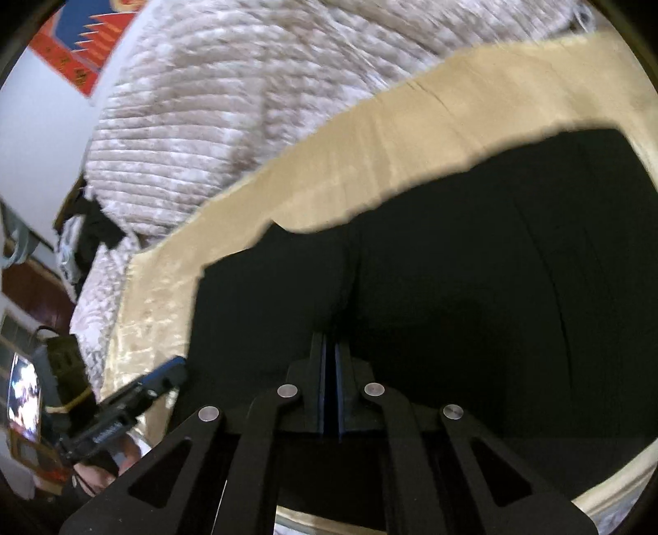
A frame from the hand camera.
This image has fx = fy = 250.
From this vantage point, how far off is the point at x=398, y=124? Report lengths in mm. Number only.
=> 221
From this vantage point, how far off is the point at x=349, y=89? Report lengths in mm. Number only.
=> 354
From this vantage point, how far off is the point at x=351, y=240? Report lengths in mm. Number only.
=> 171
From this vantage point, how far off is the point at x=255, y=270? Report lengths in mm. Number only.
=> 220
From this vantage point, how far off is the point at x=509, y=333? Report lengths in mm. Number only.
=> 88
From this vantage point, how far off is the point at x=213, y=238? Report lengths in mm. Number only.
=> 370
